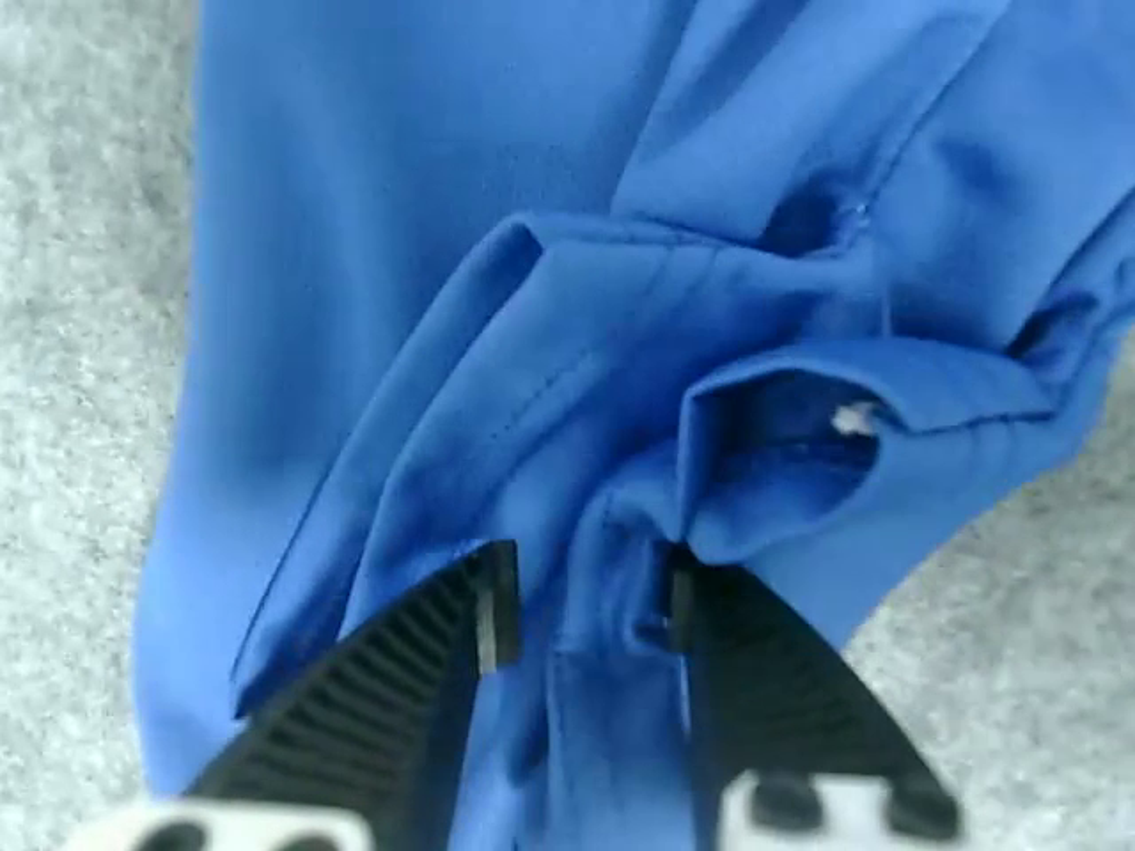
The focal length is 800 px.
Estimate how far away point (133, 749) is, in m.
0.173
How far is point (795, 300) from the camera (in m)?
0.115
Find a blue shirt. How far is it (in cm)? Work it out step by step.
Pixel: (355, 266)
Edge pixels: (178, 425), (1089, 425)
Size in the image = 1089 - 178 = 911 px
Actual size: about 14.1 cm
Distance from the camera = focal length * actual size / size in the image = 800 * 14.1 / 911 = 12.4 cm
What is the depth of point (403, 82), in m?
0.112
